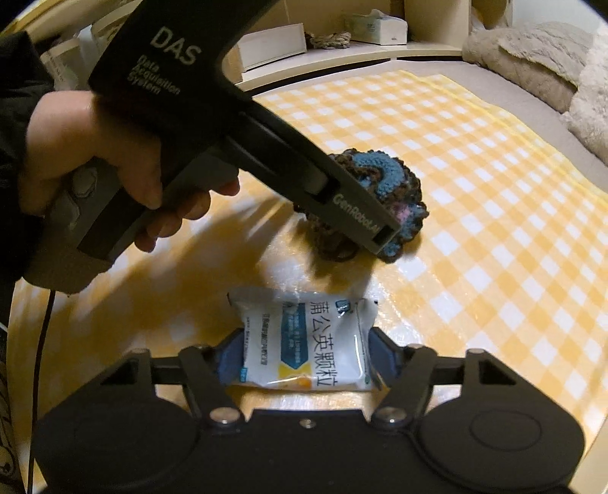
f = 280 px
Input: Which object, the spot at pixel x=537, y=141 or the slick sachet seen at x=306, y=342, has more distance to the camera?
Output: The spot at pixel x=537, y=141
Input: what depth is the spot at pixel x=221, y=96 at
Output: Around 78 mm
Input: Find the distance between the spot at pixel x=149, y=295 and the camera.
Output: Around 182 mm
